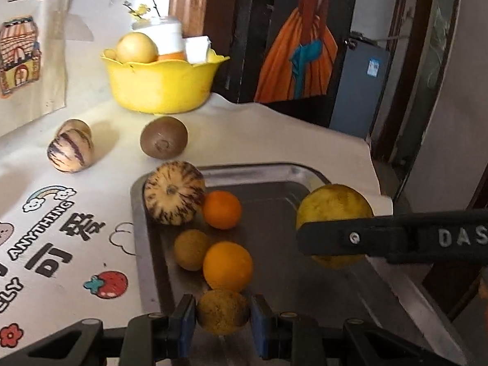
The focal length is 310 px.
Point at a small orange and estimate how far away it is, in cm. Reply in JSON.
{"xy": [223, 209], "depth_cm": 24.2}
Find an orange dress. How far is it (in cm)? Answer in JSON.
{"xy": [298, 65], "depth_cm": 92.7}
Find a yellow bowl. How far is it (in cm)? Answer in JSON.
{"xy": [170, 85], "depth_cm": 40.4}
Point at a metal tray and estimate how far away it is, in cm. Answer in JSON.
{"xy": [291, 280], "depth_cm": 21.8}
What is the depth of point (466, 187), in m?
0.83
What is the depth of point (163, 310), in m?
0.17
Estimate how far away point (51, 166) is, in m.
0.31
